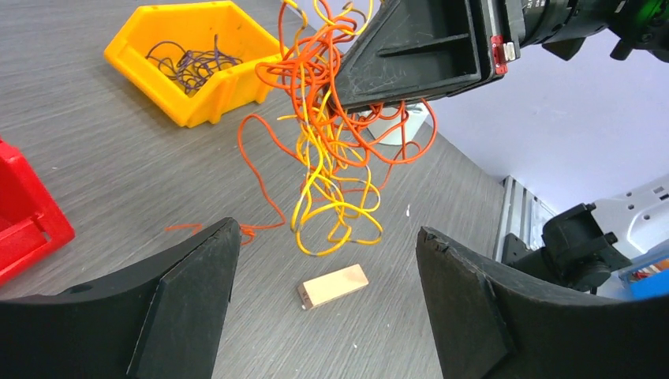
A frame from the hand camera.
Which of the red bin at pixel column 35, row 228 or the small wooden block is the shorter distance from the camera?
red bin
Range to the yellow bin at pixel column 187, row 24? In millimetres, please. A rough figure will do. Digits only.
418
Judging by the image, how wide do you think the small wooden block is? In millimetres, please. A rough figure will do. Digits only.
25
